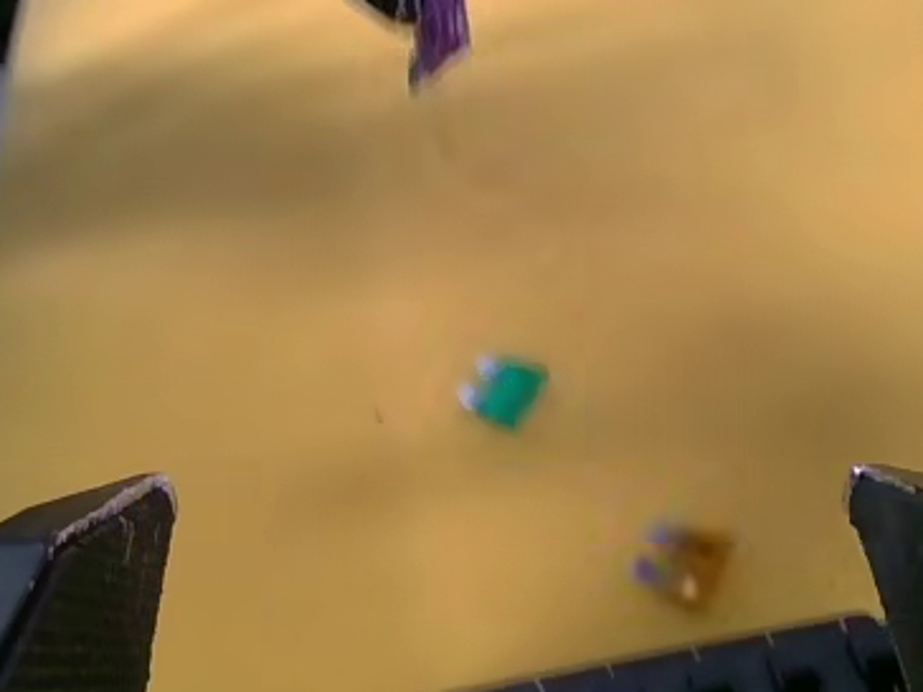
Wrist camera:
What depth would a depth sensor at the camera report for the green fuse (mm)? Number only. 251
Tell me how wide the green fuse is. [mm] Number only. 17
